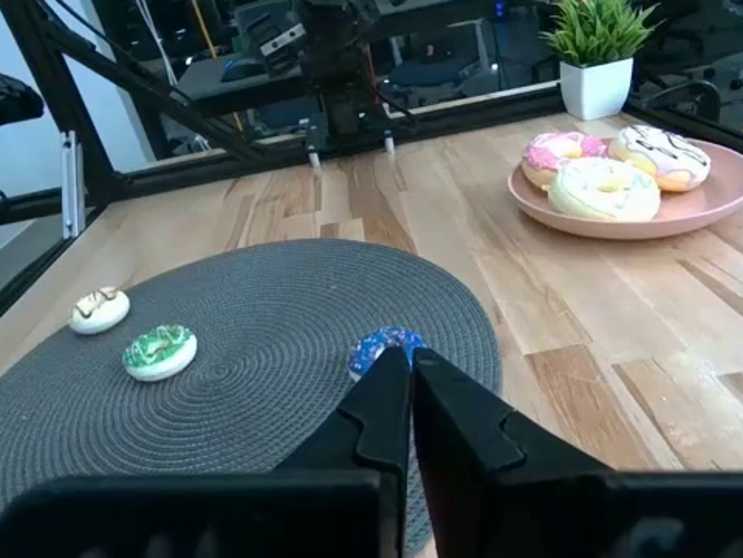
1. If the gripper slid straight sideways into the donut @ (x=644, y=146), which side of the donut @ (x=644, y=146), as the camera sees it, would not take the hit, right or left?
right
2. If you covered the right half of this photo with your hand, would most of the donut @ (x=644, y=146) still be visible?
no
